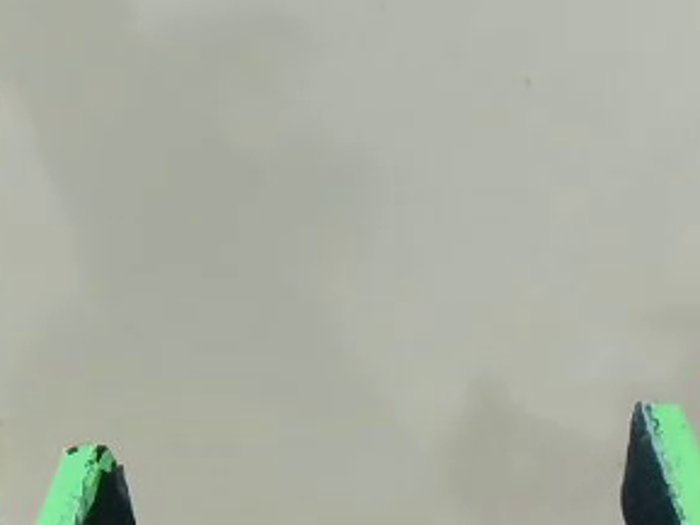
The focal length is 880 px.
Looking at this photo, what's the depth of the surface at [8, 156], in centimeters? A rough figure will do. 48
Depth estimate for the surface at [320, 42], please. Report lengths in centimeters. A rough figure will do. 43
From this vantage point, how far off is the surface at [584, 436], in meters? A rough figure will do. 0.36
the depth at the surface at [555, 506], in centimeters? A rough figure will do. 36
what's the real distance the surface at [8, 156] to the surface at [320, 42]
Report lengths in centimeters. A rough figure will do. 19
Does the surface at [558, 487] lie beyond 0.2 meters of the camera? Yes.
